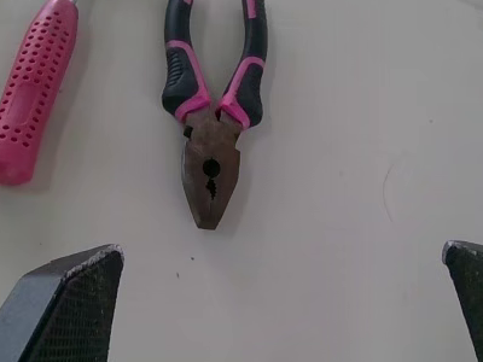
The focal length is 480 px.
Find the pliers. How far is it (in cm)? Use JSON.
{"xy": [211, 130], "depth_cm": 22.1}
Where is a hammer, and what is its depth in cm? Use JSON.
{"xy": [5, 158], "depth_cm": 19.4}
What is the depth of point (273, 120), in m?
0.25
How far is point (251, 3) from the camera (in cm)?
26.3
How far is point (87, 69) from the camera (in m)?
0.23
